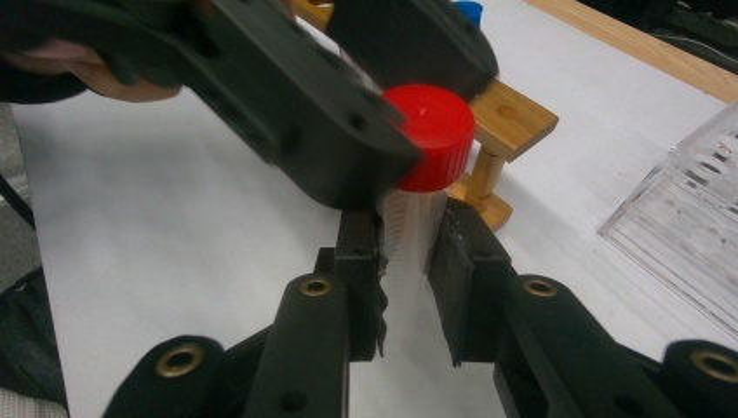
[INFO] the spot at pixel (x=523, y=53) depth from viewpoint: 365 mm
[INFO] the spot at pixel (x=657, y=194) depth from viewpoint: 200 mm
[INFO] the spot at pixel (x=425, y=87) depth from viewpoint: 66 mm
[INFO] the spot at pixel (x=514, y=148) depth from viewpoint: 164 mm
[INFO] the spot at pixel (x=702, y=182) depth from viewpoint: 179 mm
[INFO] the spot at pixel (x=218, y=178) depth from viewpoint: 264 mm
